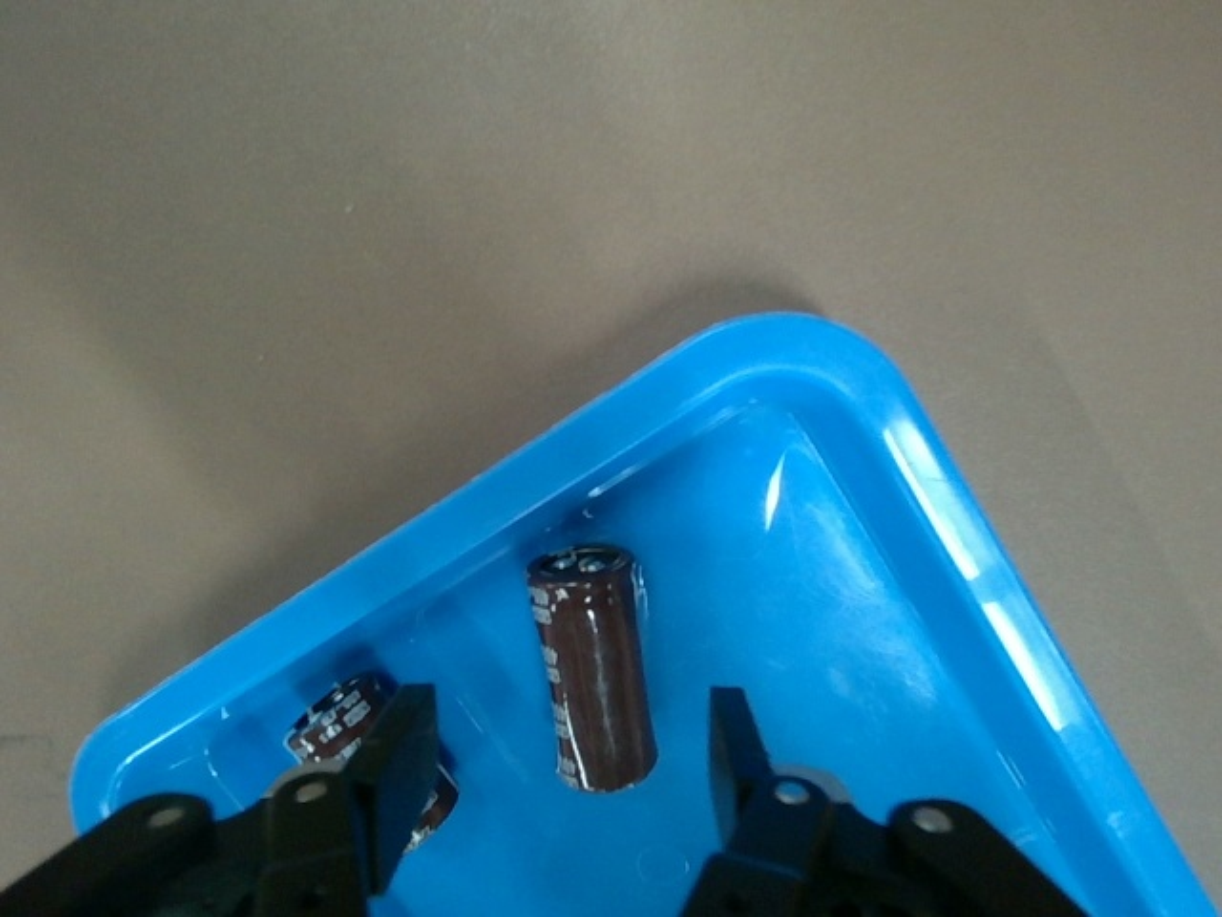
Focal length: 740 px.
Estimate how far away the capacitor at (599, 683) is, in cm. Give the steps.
Physical size ≈ 6.5 cm
Opposite edges: (577, 549), (617, 789)
Apparent size = √((617 - 577)² + (789 - 549)²) = 243 px
Distance from the camera = focal length × physical size / apparent size = 740 × 6.5 / 243 = 19.8 cm
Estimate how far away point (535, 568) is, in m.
0.197
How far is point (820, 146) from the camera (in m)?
0.188
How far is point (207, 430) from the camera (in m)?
0.217
